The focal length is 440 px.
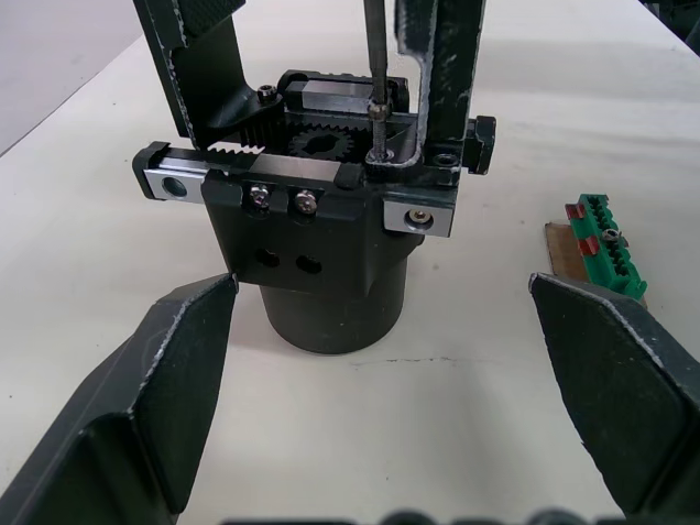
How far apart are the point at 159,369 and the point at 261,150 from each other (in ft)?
0.219

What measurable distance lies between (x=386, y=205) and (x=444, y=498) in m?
0.071

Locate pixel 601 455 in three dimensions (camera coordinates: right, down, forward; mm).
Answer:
(44, 34, 75)

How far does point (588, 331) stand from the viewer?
79 millimetres

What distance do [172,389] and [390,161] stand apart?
0.059 meters

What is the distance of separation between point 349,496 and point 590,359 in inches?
2.51

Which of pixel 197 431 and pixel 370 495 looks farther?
pixel 370 495

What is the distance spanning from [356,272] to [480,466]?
5.9 centimetres

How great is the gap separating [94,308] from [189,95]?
0.302 ft

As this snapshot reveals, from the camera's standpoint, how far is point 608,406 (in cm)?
7.3

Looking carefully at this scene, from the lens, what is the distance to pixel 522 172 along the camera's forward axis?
0.189 m

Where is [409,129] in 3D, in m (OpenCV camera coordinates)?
(0.013, -0.029, 0.094)

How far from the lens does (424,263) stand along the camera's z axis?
155 millimetres

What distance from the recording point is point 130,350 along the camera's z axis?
66mm

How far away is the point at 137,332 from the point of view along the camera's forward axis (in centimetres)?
6.9

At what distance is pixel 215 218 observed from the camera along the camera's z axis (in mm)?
91

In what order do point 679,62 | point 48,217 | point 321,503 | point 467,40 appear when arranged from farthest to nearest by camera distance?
point 679,62 → point 48,217 → point 321,503 → point 467,40

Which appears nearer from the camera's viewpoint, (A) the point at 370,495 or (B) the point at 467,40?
(B) the point at 467,40

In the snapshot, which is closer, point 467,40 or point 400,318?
point 467,40

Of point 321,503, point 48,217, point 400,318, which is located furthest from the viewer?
point 48,217

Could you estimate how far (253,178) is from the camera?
0.285 ft

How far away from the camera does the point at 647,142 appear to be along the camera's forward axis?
0.201 meters

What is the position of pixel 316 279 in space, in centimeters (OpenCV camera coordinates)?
(-0.8, 0.4, 9.7)
